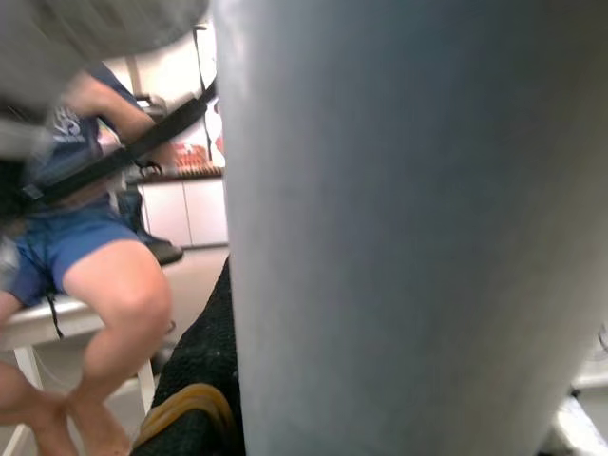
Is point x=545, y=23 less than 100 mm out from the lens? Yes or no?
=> Yes
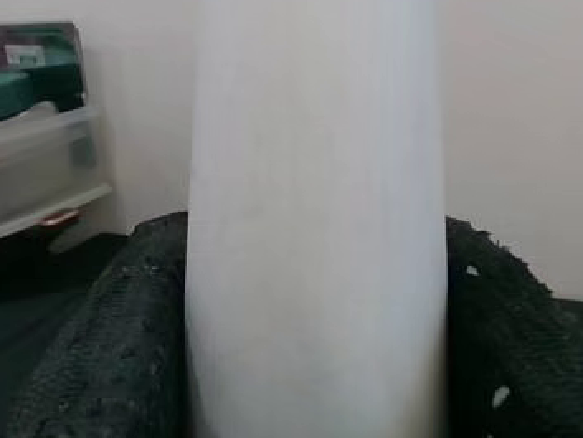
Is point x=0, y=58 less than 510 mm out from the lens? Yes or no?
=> No
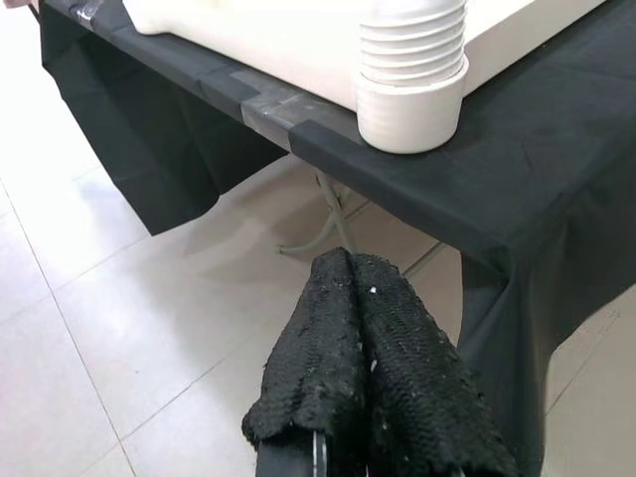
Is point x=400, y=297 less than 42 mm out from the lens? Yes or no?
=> No
